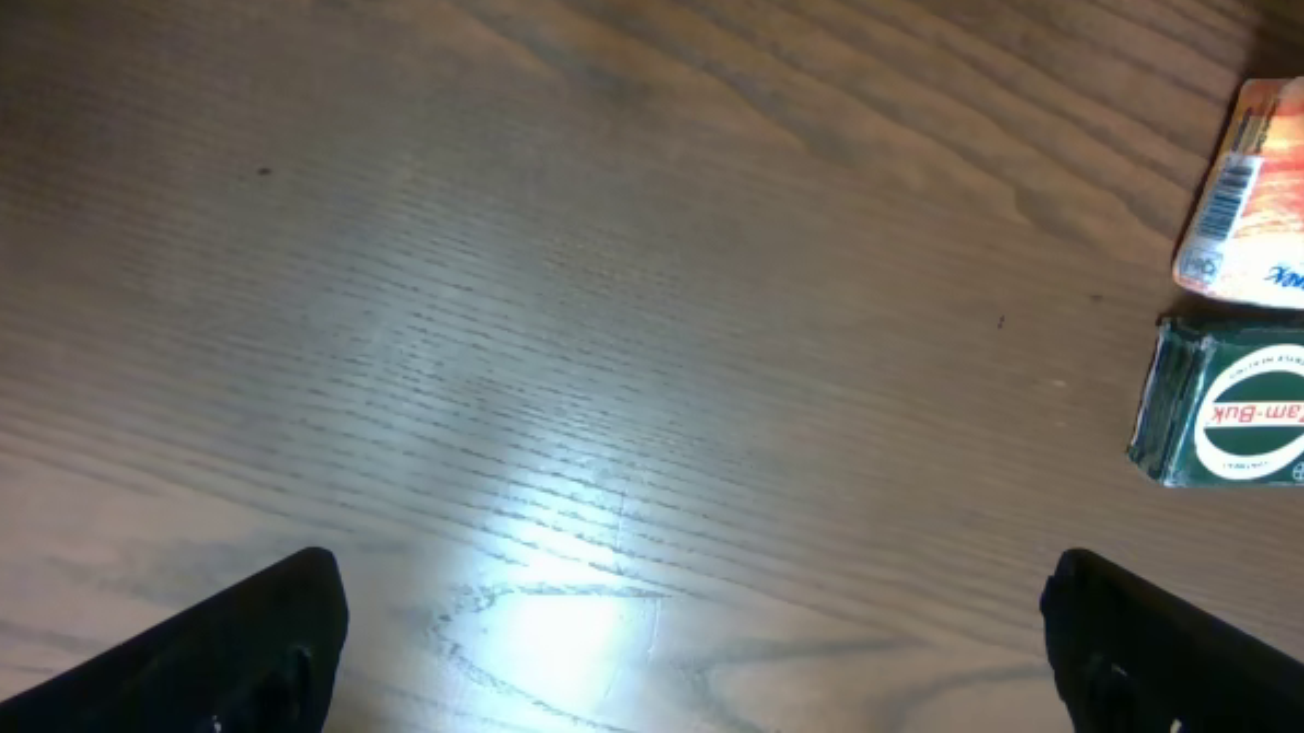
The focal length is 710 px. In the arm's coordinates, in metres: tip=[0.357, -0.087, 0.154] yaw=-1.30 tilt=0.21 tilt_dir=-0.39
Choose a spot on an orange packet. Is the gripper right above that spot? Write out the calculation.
Orange packet: at (1285, 193)
Spot straight below the gripper: (625, 302)
Offset right in the picture ≈ 0.219 m
Offset up in the picture ≈ 0.041 m
Picture right, in the arm's axes = (cos(yaw), sin(yaw)) = (cos(-1.30), sin(-1.30)) = (0.267, -0.964)
Picture up, in the arm's axes = (-sin(yaw), cos(yaw)) = (0.964, 0.267)
Move = offset right * picture right + offset up * picture up = 0.219 * (0.267, -0.964) + 0.041 * (0.964, 0.267) = (0.098, -0.200) m
Goal = tip + move = (0.357, -0.087) + (0.098, -0.200) = (0.455, -0.287) m
Distance to move = sqrt(0.098^2 + (-0.200)^2) = 0.223 m
Lined up (within 0.02 m)? 0.223 >= 0.02, so no
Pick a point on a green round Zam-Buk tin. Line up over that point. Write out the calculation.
Green round Zam-Buk tin: at (1265, 410)
Spot straight below the gripper: (625, 302)
Offset right in the picture ≈ 0.237 m
Offset up in the picture ≈ -0.040 m
Picture right, in the arm's axes = (cos(yaw), sin(yaw)) = (cos(-1.30), sin(-1.30)) = (0.267, -0.964)
Picture up, in the arm's axes = (-sin(yaw), cos(yaw)) = (0.964, 0.267)
Move = offset right * picture right + offset up * picture up = 0.237 * (0.267, -0.964) + (-0.040) * (0.964, 0.267) = (0.025, -0.239) m
Goal = tip + move = (0.357, -0.087) + (0.025, -0.239) = (0.382, -0.326) m
Distance to move = sqrt(0.025^2 + (-0.239)^2) = 0.240 m
Already lined up (within 0.02 m)? 0.240 >= 0.02, so no
